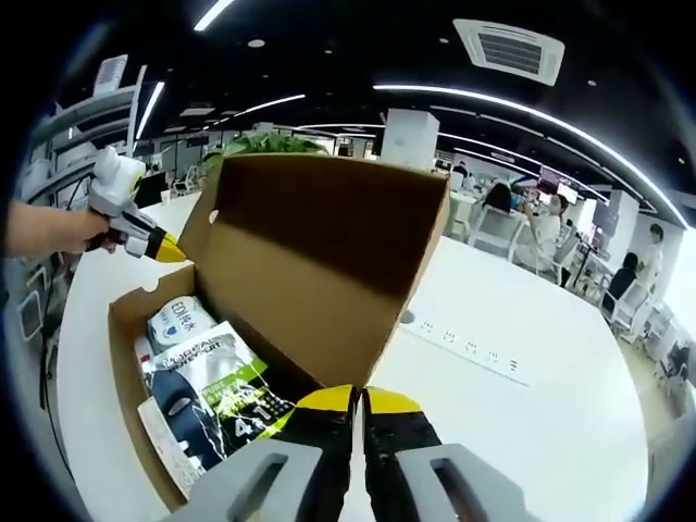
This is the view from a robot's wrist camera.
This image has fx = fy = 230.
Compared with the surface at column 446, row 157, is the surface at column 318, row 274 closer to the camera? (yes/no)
Yes
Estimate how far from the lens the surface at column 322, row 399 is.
Roughly 0.3 feet
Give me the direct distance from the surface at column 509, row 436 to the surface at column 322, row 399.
Roughly 0.9 feet
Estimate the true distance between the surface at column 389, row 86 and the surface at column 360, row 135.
Roughly 7.2 feet
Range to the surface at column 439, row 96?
Roughly 10.8 feet
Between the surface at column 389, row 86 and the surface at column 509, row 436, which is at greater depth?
The surface at column 389, row 86
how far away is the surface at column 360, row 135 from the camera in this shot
Roughly 17.0 feet
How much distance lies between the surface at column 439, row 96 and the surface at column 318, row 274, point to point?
Roughly 16.7 feet
